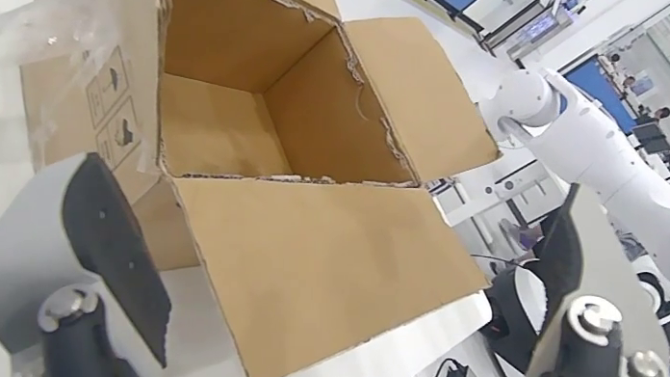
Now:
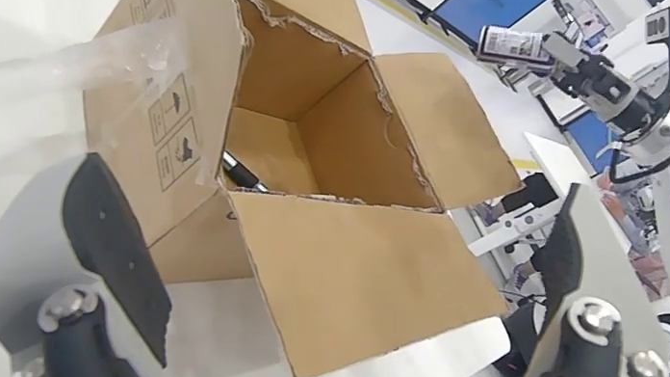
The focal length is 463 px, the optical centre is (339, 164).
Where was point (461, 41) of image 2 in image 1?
[439, 6]
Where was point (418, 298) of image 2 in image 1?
[390, 280]
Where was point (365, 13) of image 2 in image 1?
out of view
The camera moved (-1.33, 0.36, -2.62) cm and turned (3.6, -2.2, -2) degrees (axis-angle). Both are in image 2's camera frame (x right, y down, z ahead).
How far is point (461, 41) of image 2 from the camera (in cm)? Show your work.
In image 1: (439, 6)
Lens distortion: small
With the camera's turn undone = (439, 6) rotated by (-3.6, 2.2, 2) degrees = (461, 40)
Parallax in y = 40 − 41 = -1 px, too small to triangulate
Depth by eye ≈ 490.7 cm
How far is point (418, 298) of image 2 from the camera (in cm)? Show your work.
In image 1: (390, 280)
Lens distortion: small
With the camera's turn undone = (390, 280) rotated by (-3.6, 2.2, 2) degrees = (404, 314)
Parallax in y = 314 − 298 = 16 px
Pixels from centre = 314 − 164 = 150 px
Depth = (focal length × move down − pixels from centre × move ahead) / parallax = (463 × 0.36 − 150 × (-2.62)) / 16 = (166.68 − (-393)) / 16 = 559.68 / 16 = 35.0 cm
